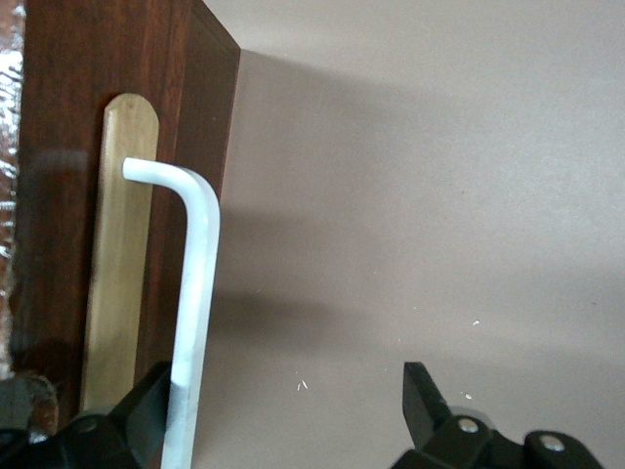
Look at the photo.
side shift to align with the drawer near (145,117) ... 0.06m left
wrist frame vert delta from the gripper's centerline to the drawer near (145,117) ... 0.11m up
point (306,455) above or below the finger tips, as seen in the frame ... below
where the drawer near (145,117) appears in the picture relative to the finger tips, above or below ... above
